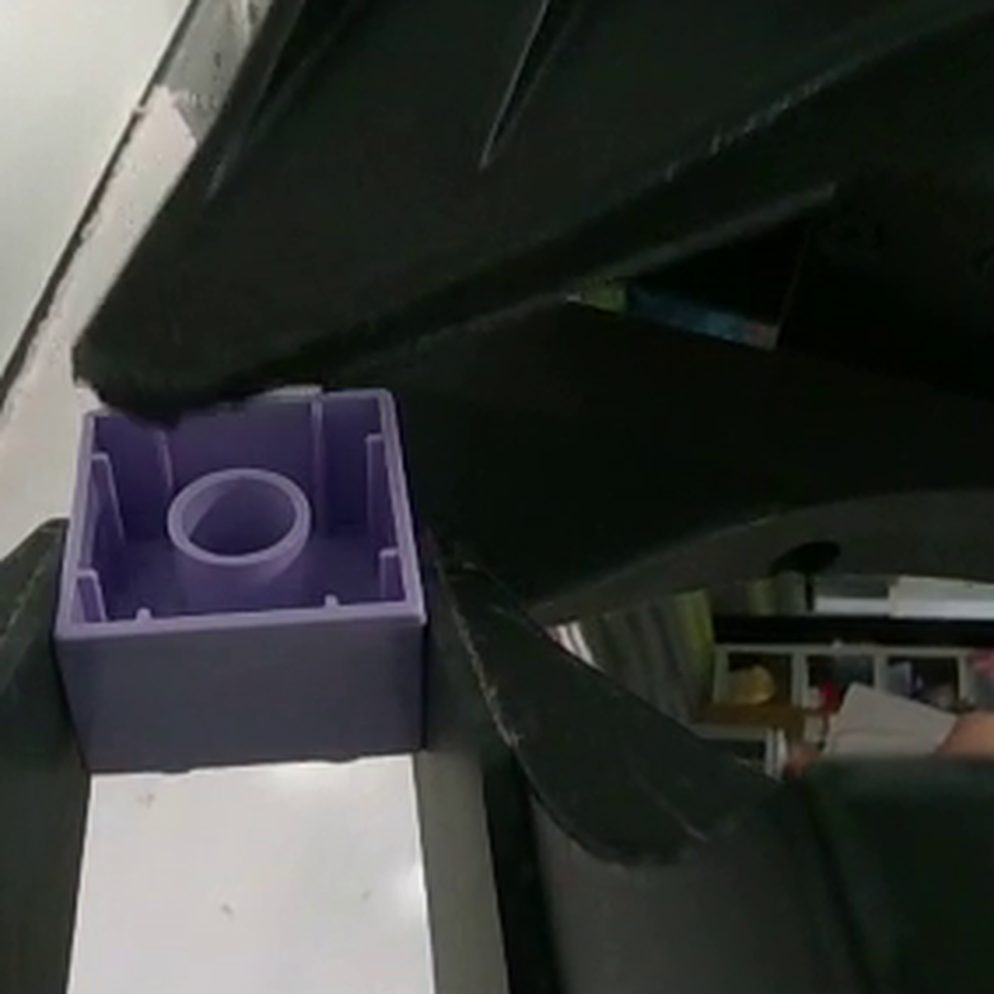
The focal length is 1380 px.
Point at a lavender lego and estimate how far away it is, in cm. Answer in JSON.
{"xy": [243, 600], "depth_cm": 12.6}
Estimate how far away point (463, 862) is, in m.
0.095
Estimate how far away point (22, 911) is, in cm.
10.5
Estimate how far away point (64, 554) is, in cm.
13.2
